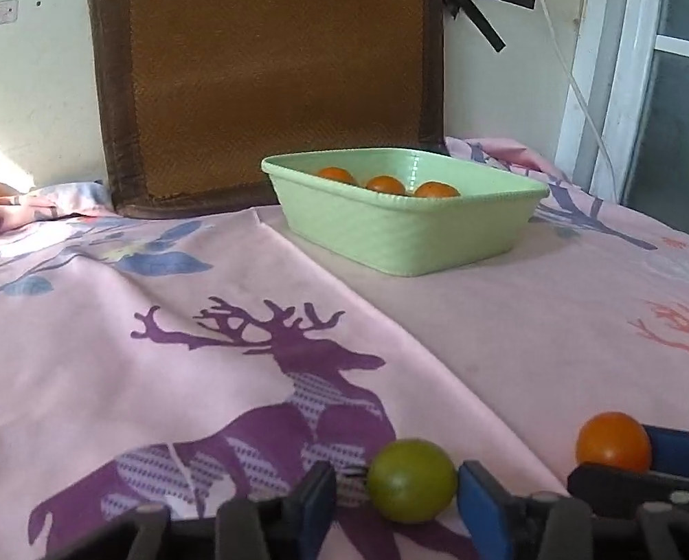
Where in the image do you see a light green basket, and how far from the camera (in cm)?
(406, 227), 28.5 cm

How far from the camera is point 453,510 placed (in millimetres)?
150

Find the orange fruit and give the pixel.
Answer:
(613, 441)

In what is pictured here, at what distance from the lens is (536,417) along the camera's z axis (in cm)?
19.5

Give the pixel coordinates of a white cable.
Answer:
(554, 40)

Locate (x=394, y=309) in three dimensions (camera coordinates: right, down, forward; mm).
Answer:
(27, 16, 271)

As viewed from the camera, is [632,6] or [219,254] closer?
[219,254]

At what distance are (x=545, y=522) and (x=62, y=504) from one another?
146mm

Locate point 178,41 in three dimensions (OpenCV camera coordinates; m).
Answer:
(-0.165, -0.235, 0.443)

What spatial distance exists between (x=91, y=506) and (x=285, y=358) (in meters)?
0.10

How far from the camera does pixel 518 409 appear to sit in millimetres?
198

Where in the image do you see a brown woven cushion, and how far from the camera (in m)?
[268, 48], 0.482 m

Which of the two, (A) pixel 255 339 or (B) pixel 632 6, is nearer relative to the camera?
(A) pixel 255 339

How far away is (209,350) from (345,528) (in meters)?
0.10

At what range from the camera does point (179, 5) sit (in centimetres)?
42.7

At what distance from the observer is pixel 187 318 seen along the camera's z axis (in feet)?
0.82

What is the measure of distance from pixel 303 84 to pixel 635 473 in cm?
48.1

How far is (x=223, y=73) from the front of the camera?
18.67 inches

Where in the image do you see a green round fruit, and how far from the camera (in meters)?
[411, 479], 0.134 meters

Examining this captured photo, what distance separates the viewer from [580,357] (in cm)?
24.0

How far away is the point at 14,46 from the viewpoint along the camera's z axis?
37.8 cm

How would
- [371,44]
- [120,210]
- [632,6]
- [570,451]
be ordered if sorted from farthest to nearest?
[632,6] > [371,44] > [120,210] > [570,451]
